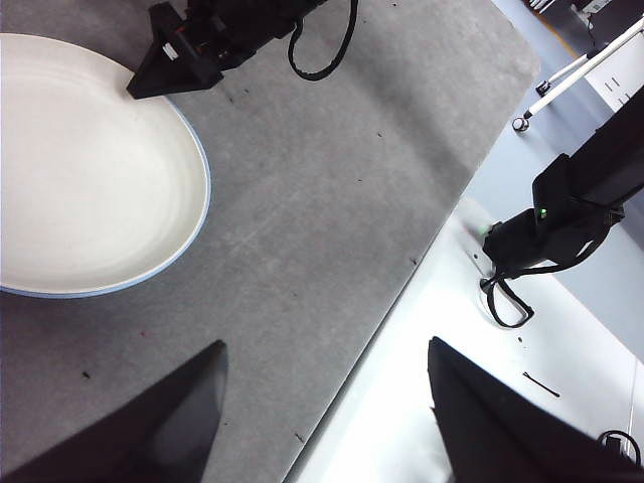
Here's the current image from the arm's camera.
* **sideways alignment to the white plate located at [81, 170]:** Left: 18.4 centimeters
* **lens-to-white plate located at [81, 170] distance:** 33.8 centimeters
